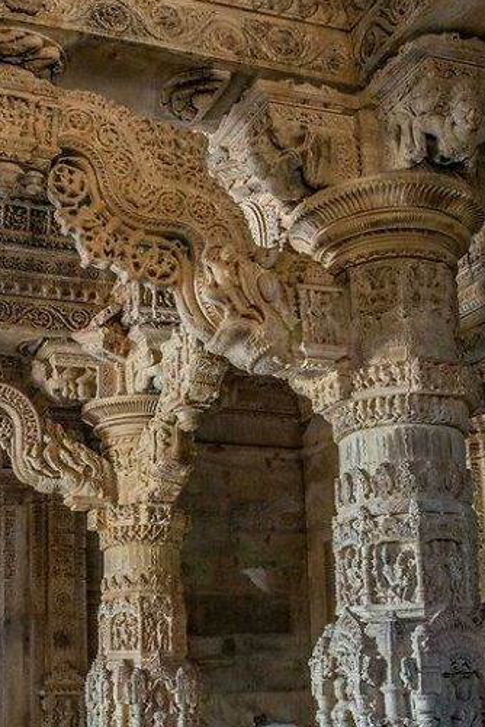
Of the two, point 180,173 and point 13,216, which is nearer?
point 180,173

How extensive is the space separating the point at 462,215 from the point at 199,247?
1232mm

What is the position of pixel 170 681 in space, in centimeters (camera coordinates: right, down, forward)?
(-54, 239, 833)

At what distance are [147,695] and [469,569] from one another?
13.5 ft

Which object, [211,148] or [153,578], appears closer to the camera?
[211,148]

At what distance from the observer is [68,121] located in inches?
198

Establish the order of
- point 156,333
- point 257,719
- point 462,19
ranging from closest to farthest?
1. point 462,19
2. point 156,333
3. point 257,719

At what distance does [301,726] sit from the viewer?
473 inches

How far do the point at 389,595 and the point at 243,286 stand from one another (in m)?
1.52

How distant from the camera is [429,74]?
16.5 feet

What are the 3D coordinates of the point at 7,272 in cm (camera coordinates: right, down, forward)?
(-174, -67, 836)

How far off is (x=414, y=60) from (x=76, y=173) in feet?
5.01

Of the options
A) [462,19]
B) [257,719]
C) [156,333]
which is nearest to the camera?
[462,19]

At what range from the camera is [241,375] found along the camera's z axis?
12317 millimetres

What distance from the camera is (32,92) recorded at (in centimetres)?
500

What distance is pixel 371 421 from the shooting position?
5052 mm

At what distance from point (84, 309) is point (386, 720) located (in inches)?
187

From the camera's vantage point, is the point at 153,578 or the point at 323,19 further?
the point at 153,578

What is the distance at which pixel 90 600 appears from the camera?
37.4 ft

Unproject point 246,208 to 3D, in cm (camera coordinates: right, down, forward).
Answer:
(1, -72, 539)

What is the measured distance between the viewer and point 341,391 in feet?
16.9

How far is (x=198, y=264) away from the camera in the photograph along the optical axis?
5.22 meters

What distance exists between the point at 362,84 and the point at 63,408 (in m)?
6.16
